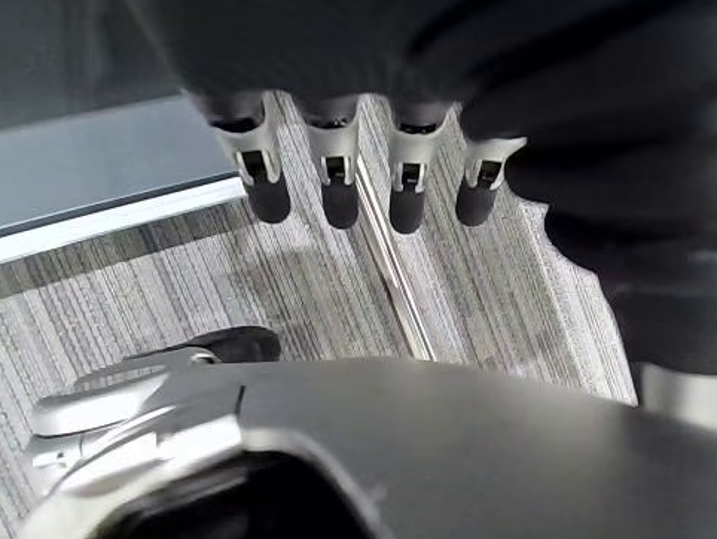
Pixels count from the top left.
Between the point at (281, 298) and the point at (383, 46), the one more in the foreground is the point at (383, 46).
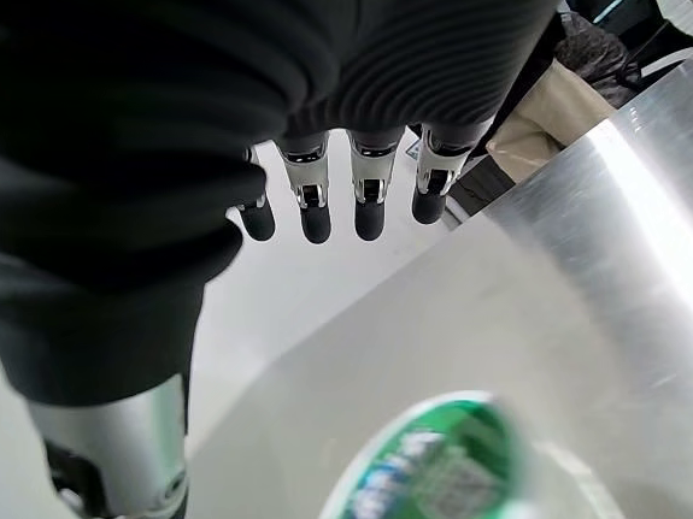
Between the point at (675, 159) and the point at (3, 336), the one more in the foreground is the point at (3, 336).
